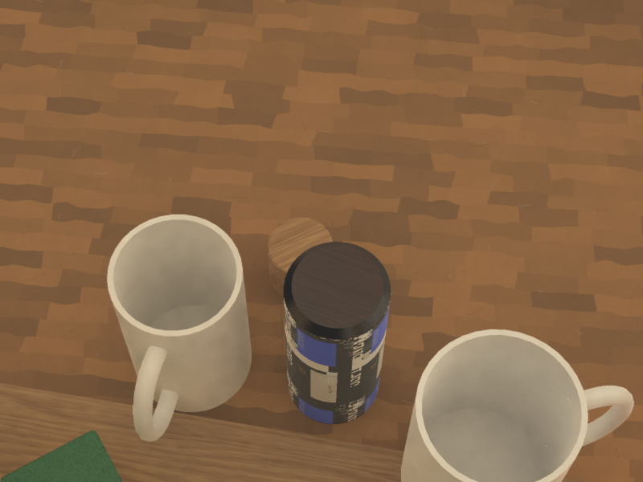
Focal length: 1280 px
Let me know the depth of pixel <149, 64>. Reply in plain English. Maybe 33.5 inches.
From this vantage point, how far off is the mug seen at <503, 413>? Reply in plain English. Its depth is about 28.8 inches.
depth of the can seen at <335, 330>
Reply in plain English. Somewhere near 24.4 inches.
Which one's nearer, pixel <383, 120> or pixel <370, 333>? Reply in plain English. Pixel <370, 333> sits closer.
what depth is pixel <486, 70> at
Reply in plain English. Somewhere near 33.5 inches.
Estimate how far from the lens pixel <456, 432> is. Reply in plain English. Close to 28.7 inches.
What is the distance between the camera and pixel <436, 414>? Reply in plain English. 28.6 inches or so.
Determine whether pixel <388, 351> is positioned at a distance of less than 10 inches from the camera. True or false? false
